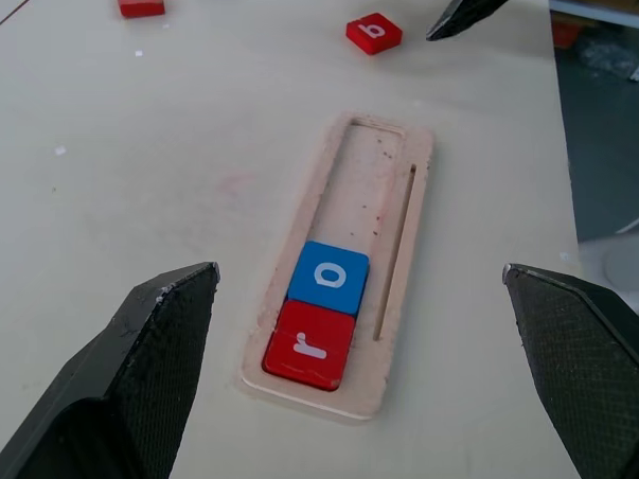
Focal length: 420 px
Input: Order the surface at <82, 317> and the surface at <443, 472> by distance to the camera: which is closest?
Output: the surface at <443, 472>
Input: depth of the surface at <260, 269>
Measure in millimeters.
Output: about 198 millimetres
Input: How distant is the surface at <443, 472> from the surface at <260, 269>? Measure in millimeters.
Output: about 114 millimetres
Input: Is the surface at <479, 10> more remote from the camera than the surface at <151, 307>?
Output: yes
